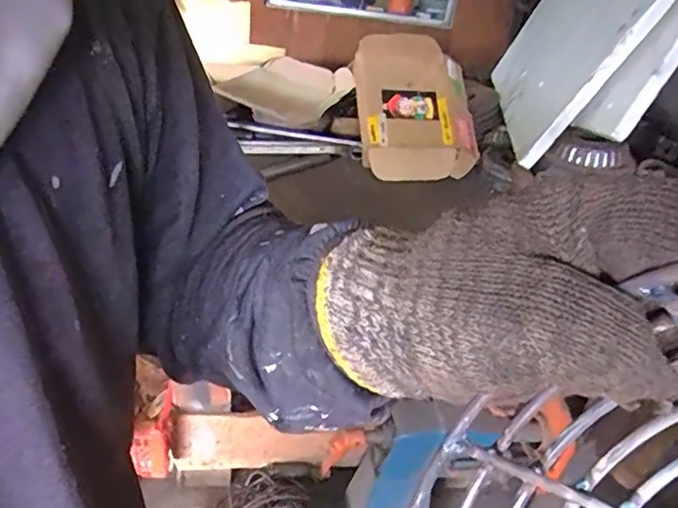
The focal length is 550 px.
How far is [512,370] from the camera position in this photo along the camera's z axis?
0.163m

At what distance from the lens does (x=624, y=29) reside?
0.847 meters

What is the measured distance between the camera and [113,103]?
20.9cm

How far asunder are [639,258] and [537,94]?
97.3 centimetres

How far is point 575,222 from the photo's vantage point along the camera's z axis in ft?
0.543

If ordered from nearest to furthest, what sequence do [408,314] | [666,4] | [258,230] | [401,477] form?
1. [408,314]
2. [258,230]
3. [666,4]
4. [401,477]

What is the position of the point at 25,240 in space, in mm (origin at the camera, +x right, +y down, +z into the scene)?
(-100, -4, 175)

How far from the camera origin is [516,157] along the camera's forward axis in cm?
106.2

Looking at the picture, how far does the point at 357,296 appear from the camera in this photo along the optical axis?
0.683 ft

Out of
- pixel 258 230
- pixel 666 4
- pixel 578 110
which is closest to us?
pixel 258 230

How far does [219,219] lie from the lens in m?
0.299

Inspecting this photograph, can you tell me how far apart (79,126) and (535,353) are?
169 millimetres

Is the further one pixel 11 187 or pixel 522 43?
pixel 522 43

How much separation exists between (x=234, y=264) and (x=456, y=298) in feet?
0.488

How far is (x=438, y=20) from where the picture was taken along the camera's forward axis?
179.8 cm

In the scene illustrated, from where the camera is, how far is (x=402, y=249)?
20.4 cm

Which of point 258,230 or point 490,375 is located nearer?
point 490,375

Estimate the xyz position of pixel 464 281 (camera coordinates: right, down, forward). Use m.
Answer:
(0.039, 0.009, 0.172)

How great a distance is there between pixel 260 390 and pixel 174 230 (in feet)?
0.313

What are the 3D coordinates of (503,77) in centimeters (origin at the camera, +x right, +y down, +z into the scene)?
(38.3, -41.1, 127.7)

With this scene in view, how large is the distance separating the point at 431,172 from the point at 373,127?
0.506ft

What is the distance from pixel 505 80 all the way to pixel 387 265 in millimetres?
1197

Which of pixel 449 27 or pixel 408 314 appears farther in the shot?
pixel 449 27
